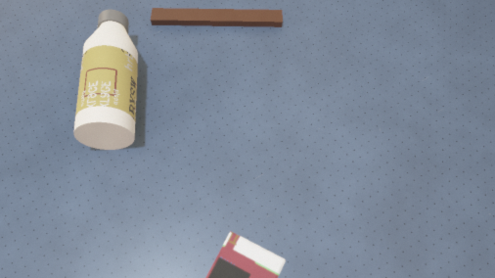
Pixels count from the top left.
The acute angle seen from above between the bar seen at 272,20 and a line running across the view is 1°.
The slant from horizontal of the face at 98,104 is 3°.
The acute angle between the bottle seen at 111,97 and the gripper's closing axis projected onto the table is 86°.
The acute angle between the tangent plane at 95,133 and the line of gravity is 0°.
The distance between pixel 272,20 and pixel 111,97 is 19.6 centimeters.
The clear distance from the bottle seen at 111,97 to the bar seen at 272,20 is 2.8 centimeters.
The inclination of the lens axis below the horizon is 62°.
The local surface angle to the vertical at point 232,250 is 90°.
